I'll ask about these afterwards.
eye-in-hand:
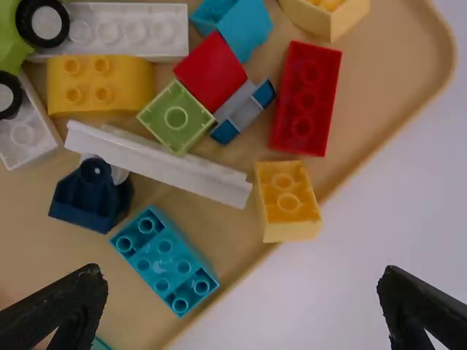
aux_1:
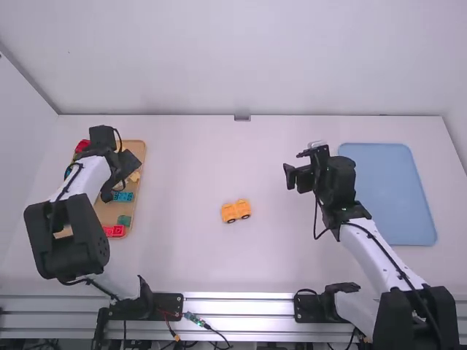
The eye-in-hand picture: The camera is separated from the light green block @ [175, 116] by 164 mm.
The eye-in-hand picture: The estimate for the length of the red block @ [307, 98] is 66 mm.
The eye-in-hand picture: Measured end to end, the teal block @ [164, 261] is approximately 64 mm.
